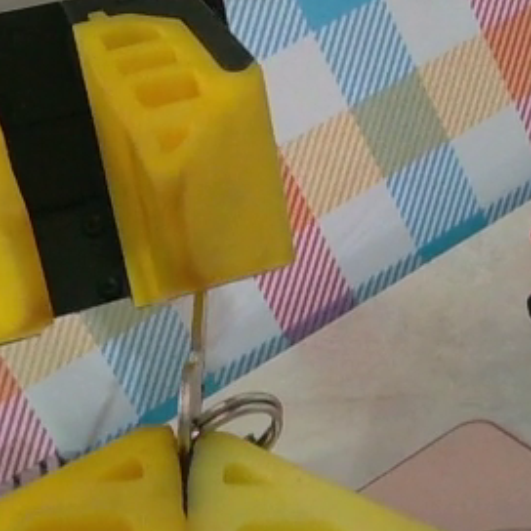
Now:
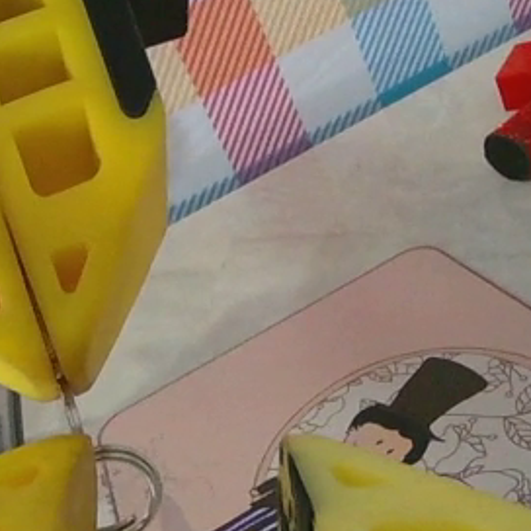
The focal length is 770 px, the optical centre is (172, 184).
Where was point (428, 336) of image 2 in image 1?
[491, 517]
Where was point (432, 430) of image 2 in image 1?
out of view
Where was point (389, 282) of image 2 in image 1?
[447, 458]
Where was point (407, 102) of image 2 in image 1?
[447, 258]
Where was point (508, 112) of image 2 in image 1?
out of view
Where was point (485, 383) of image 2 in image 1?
out of view
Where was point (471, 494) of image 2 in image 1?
on the gripper
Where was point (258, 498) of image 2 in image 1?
out of view
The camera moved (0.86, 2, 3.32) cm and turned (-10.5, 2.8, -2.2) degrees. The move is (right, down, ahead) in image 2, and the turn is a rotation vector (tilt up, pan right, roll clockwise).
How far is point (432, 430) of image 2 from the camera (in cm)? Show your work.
In image 1: out of view, so can't triangulate
Depth by eye ≈ 25.6 cm
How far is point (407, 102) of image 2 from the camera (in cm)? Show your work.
In image 1: (447, 258)
Lens distortion: small
With the camera's turn undone = (447, 258) rotated by (10.5, -2.8, 2.2) degrees = (404, 126)
Shift in y = 126 − 102 = 24 px
Pixels from centre = 126 − 184 = -58 px
Depth = (focal length × move down − pixels from centre × move ahead) / shift = (770 × 2 − (-58) × 3.32) / 24 = (1540 − (-192.56)) / 24 = 1732.56 / 24 = 72.2 cm
